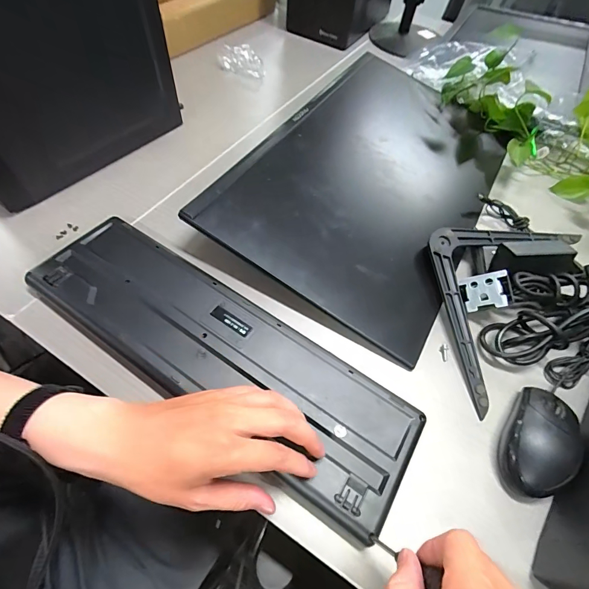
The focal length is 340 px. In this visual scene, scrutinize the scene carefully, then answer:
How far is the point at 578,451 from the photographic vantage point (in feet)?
1.015

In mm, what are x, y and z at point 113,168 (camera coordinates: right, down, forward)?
(-273, -190, 510)

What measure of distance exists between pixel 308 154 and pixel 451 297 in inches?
10.67

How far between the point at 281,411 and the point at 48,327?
0.910 feet

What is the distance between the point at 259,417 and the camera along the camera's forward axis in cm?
26.2

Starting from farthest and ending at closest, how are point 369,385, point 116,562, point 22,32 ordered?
point 22,32, point 116,562, point 369,385

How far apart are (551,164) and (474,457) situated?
55.0cm

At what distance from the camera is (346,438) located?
1.024 ft

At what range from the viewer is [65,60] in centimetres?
47.0

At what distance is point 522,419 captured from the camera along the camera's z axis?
33.7 cm

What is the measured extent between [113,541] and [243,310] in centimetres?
32.4

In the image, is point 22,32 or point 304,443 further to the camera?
point 22,32

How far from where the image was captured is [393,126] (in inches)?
23.56

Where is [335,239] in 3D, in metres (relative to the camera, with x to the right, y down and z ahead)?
(0.053, -0.069, 0.429)

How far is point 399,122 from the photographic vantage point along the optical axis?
61.6 centimetres

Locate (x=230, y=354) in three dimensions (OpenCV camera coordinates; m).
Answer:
(-0.066, 0.062, 0.348)

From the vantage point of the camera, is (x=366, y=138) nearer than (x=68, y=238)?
No

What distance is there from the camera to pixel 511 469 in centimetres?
32.5

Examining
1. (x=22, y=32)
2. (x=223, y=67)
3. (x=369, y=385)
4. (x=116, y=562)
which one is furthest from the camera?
(x=223, y=67)

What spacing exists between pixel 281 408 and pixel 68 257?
0.309m

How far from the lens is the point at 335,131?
508 mm

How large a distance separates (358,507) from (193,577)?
289 mm

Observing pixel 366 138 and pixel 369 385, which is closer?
pixel 369 385
